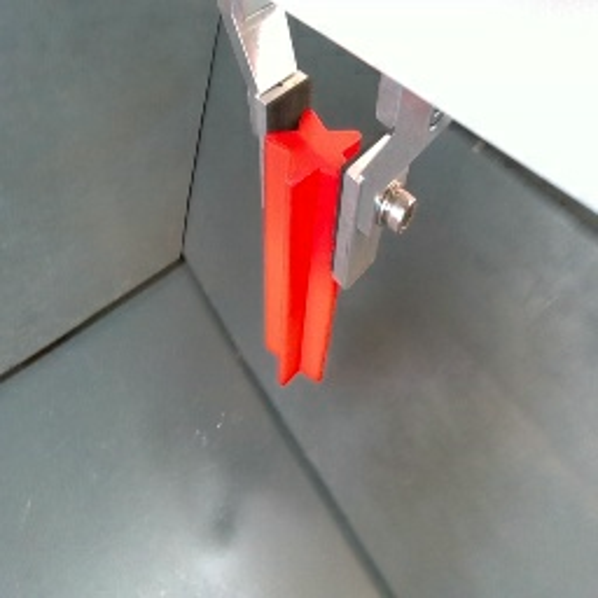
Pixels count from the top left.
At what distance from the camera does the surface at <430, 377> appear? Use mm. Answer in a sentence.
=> The z-distance from the camera to the surface at <430, 377> is 232 millimeters.
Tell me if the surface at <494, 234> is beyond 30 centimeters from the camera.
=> Nope.
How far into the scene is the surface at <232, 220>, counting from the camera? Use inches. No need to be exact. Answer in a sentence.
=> The distance from the camera to the surface at <232, 220> is 13 inches.
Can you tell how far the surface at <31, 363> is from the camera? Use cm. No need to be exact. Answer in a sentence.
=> From where the picture was taken, the surface at <31, 363> is about 31 centimeters away.
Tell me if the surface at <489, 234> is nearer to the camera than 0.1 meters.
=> Nope.
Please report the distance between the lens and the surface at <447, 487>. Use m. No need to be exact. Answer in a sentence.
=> The depth of the surface at <447, 487> is 0.22 meters.
